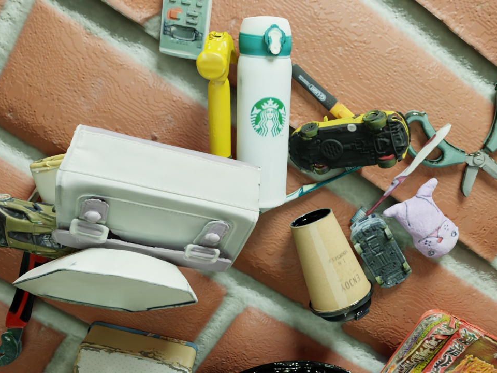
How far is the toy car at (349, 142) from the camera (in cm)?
59.4
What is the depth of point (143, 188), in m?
0.477
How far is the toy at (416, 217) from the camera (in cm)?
64.6
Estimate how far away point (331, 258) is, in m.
0.597
